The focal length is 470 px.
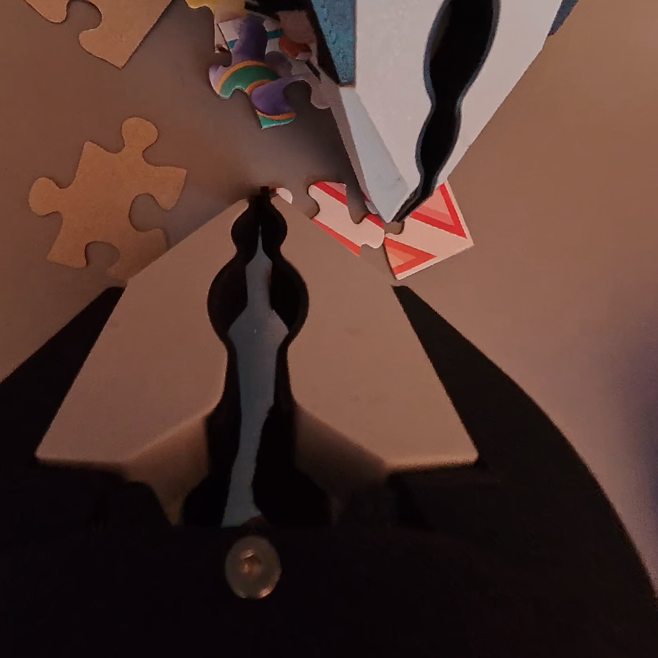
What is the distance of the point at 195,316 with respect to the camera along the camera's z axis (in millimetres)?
85

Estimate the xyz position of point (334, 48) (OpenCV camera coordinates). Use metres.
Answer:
(0.001, -0.060, 0.092)

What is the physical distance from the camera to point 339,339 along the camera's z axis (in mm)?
86

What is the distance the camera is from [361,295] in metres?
0.095

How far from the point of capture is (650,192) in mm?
205

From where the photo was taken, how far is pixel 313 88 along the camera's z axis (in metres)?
0.152

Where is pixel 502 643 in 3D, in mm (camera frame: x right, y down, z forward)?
(15, 29, 54)

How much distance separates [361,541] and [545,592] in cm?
1.9

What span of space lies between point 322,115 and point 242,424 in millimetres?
107

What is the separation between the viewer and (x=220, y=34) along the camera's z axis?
140 mm

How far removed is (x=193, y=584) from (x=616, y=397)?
193 mm

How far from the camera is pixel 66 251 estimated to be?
129 mm

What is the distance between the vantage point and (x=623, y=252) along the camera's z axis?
20.1 cm

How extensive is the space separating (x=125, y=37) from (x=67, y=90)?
26mm

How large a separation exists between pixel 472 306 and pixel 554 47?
0.368ft

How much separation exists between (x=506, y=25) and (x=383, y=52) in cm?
3.4

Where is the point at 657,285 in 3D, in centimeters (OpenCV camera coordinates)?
(12.8, -2.1, 20.8)

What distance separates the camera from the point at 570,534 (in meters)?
0.067
